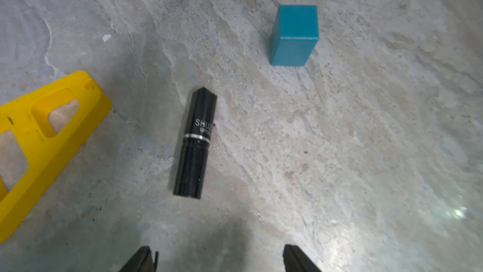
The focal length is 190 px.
(1) My fingers need to get to the teal block. Left or right, up or down, forward or back, by how much each?
A) left: 6 centimetres; up: 10 centimetres; forward: 10 centimetres
B) left: 6 centimetres; down: 10 centimetres; forward: 10 centimetres
C) right: 6 centimetres; up: 10 centimetres; forward: 10 centimetres
D) right: 6 centimetres; down: 10 centimetres; forward: 10 centimetres
Solution: C) right: 6 centimetres; up: 10 centimetres; forward: 10 centimetres
(2) Which way and how far, horizontally and vertically, to line the fingers up with the loose lipstick?
A) left: 2 centimetres; up: 3 centimetres
B) left: 2 centimetres; down: 3 centimetres
Solution: A) left: 2 centimetres; up: 3 centimetres
(3) Report the distance the loose lipstick lies ahead of the fingertips along the gripper's heading.
A) 8 centimetres
B) 6 centimetres
Solution: B) 6 centimetres
